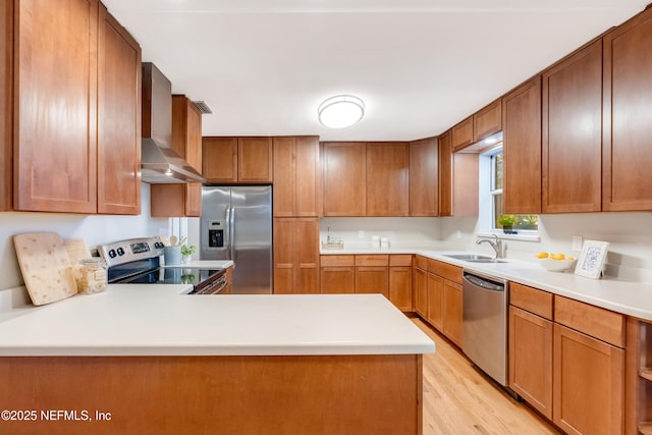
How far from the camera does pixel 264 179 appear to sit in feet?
12.6

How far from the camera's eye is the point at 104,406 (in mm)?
1000

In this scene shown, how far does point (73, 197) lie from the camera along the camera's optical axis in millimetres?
1320

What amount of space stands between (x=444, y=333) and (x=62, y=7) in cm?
362

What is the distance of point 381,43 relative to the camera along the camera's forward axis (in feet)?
5.96

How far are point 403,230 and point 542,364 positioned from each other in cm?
273

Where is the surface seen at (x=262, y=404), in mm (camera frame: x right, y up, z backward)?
(-208, -611, -1015)

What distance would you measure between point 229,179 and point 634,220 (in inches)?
144

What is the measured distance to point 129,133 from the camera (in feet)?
5.68

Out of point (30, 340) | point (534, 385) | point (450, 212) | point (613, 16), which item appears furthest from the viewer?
point (450, 212)

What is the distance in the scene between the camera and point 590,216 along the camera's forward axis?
217 centimetres

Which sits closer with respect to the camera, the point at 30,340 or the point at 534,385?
the point at 30,340

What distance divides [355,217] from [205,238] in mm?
1995

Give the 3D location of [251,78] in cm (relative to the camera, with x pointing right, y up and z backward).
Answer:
(-54, 100, -226)

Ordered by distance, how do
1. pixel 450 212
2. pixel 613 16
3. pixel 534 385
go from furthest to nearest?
pixel 450 212 → pixel 534 385 → pixel 613 16

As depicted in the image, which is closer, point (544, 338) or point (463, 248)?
point (544, 338)

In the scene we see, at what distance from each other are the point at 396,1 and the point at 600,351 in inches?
76.9

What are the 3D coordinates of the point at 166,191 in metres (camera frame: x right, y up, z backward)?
(-1.35, 0.22, -2.64)

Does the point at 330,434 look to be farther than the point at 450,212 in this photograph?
No

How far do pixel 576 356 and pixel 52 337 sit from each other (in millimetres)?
2316

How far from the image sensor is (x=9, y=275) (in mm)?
1379

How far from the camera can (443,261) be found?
3141 mm

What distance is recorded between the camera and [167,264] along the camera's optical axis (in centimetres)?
262
